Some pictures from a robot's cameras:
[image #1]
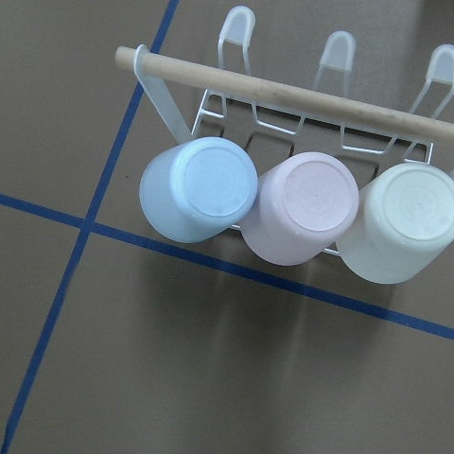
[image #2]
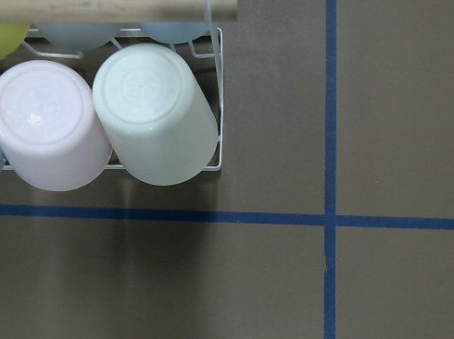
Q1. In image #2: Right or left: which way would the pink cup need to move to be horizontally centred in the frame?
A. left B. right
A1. B

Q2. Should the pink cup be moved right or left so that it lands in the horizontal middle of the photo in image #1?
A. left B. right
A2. A

